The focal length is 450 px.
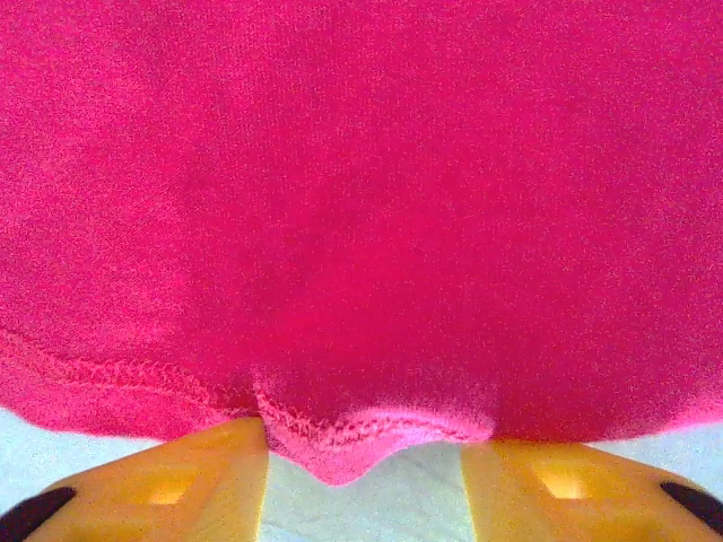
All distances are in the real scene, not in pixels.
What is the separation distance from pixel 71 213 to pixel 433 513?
99mm

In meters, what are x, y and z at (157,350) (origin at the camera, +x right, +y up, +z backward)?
(-0.041, -0.016, -0.092)

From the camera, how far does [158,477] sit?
0.07m

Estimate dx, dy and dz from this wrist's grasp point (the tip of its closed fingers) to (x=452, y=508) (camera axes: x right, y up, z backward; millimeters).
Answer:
(20, -18, -7)

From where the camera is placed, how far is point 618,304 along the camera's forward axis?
7.9 centimetres

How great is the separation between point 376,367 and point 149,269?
0.05m

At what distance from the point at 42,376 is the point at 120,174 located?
0.05 metres

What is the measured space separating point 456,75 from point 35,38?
7.2cm

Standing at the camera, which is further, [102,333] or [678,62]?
[102,333]

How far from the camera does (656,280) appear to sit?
78 mm

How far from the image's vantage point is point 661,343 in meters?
0.08

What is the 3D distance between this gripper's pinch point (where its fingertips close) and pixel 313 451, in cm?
1.1

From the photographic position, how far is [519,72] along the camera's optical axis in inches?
2.85

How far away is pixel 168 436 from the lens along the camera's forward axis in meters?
0.10

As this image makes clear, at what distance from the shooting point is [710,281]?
0.250ft

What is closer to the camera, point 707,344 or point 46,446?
point 707,344

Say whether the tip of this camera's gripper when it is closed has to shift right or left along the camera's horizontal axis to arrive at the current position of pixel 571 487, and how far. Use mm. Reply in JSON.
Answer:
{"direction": "right", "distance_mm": 33}

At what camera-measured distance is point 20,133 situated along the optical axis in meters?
0.08

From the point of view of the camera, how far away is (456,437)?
86mm

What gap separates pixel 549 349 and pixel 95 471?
0.259 feet

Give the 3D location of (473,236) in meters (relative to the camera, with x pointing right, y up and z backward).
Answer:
(0.021, 0.006, -0.080)

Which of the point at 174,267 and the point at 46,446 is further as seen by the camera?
the point at 46,446

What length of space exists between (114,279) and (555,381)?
8.8cm

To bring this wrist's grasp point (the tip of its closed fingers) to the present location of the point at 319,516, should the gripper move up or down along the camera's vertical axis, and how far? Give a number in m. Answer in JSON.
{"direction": "down", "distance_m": 0.023}

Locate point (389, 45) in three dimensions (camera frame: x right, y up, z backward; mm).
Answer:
(5, 37, -72)
